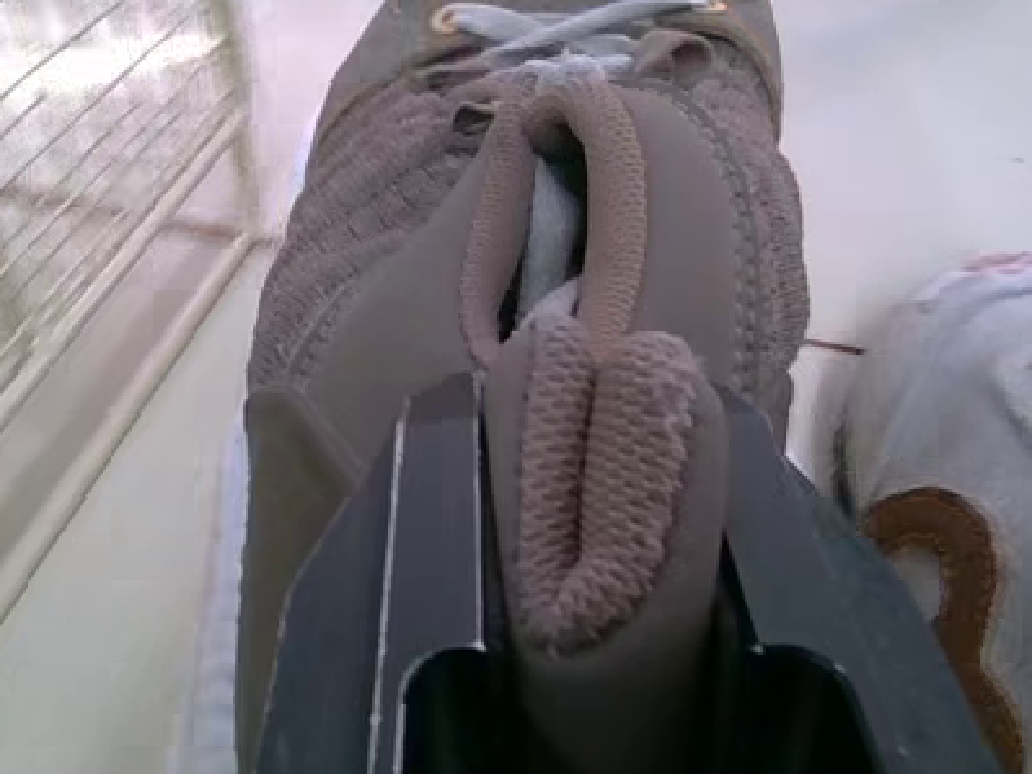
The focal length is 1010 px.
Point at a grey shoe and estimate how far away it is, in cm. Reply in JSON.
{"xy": [549, 203], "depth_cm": 10.8}
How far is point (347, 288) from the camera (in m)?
0.123
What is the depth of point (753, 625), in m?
0.060
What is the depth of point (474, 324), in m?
0.103
